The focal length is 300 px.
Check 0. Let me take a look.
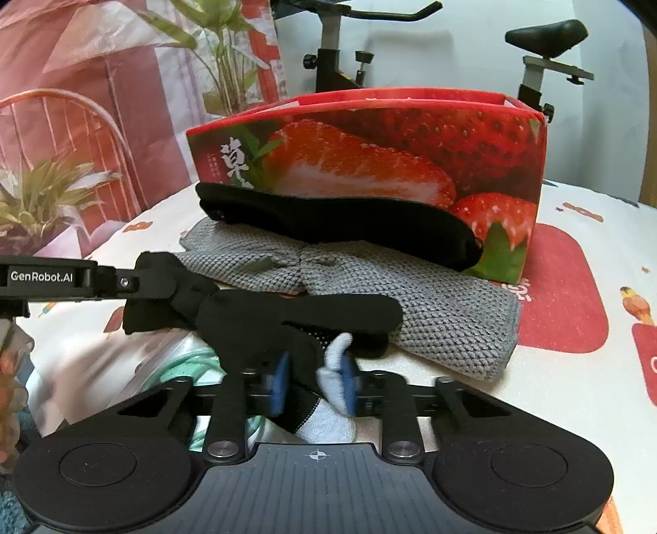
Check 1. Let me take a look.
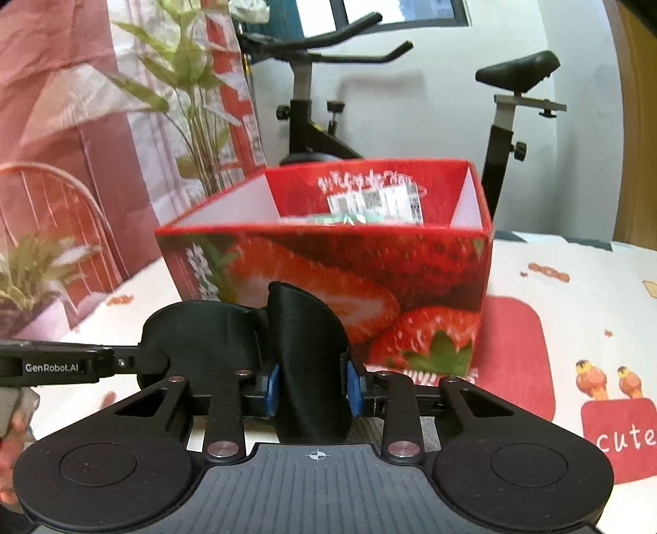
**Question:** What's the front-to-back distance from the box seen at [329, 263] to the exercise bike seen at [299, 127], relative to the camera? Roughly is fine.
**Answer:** 66 cm more distance.

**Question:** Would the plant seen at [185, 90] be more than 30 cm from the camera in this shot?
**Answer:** yes

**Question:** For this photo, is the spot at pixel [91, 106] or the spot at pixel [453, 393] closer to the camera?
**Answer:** The spot at pixel [453, 393], it seems.

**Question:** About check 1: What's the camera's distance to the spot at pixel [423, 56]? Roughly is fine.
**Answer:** Depth: 81 cm.

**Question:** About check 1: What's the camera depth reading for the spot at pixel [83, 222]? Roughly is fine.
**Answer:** The depth is 41 cm.

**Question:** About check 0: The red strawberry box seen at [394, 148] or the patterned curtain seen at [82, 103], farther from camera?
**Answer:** The patterned curtain, it's more distant.

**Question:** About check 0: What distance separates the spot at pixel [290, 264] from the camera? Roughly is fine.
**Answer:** Around 23 cm.

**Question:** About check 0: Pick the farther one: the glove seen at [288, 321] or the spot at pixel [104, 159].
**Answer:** The spot at pixel [104, 159] is farther.

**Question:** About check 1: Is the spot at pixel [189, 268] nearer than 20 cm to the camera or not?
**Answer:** no

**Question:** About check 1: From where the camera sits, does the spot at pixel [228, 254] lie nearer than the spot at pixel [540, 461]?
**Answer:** no

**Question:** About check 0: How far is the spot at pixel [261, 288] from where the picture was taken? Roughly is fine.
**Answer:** About 24 cm from the camera.

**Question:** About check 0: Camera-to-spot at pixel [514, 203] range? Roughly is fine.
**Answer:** Roughly 17 cm.

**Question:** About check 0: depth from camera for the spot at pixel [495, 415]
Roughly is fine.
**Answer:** About 7 cm from the camera.

